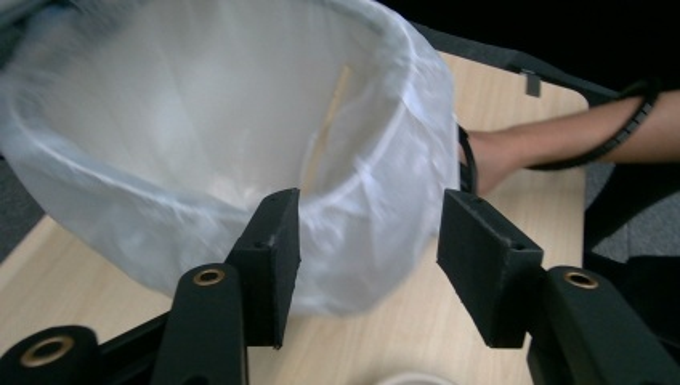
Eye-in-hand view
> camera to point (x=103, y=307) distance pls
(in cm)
35.7 centimeters
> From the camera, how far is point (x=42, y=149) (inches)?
6.4 inches
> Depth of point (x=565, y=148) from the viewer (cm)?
35.3 centimeters
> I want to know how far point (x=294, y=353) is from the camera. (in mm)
345 millimeters
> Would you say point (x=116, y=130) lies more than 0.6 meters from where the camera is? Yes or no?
No
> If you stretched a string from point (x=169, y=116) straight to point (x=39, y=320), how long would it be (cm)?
25.6 centimeters
